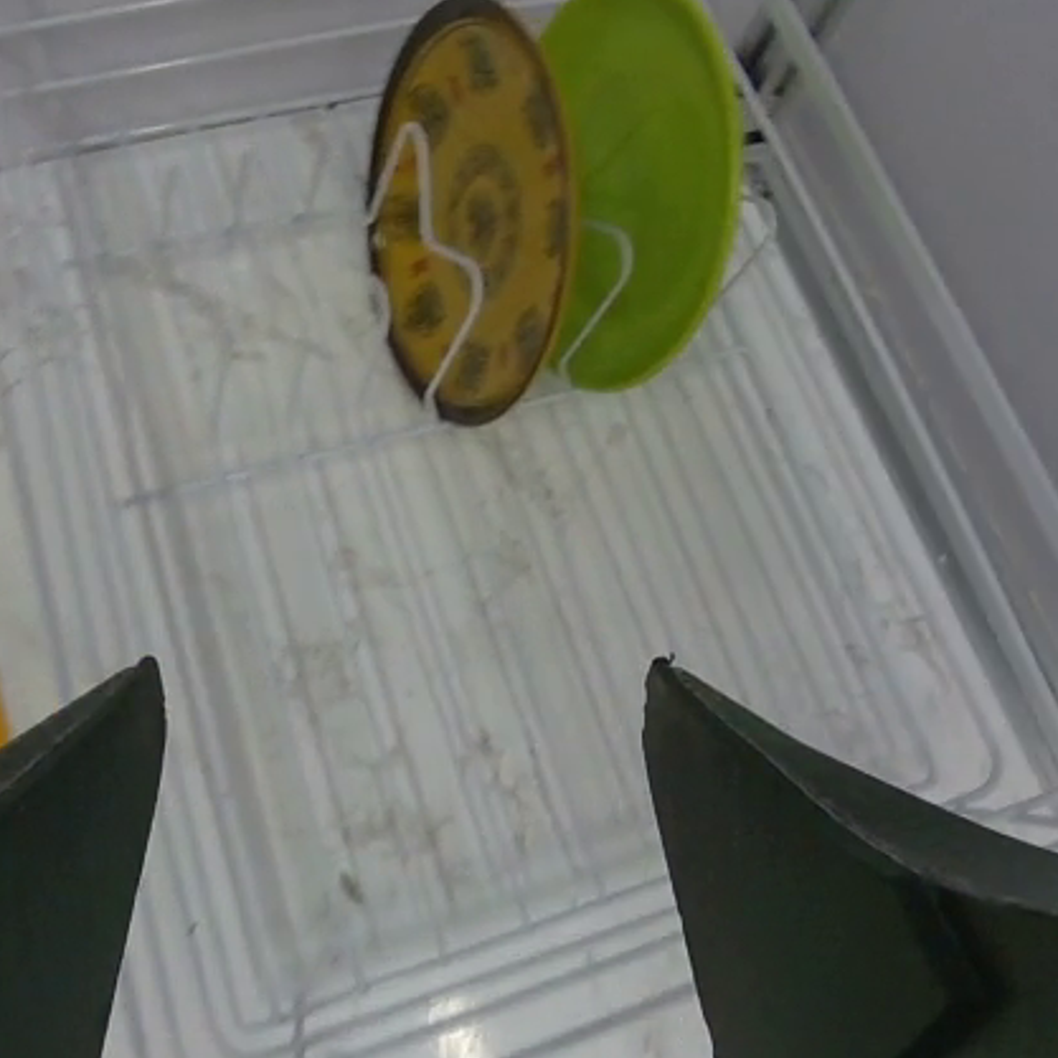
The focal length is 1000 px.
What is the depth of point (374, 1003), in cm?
35.2
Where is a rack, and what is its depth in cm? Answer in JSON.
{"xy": [404, 615], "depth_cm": 39.8}
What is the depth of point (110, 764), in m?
0.122
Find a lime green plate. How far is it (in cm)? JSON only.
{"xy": [635, 54], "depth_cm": 35.3}
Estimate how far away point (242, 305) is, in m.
0.435
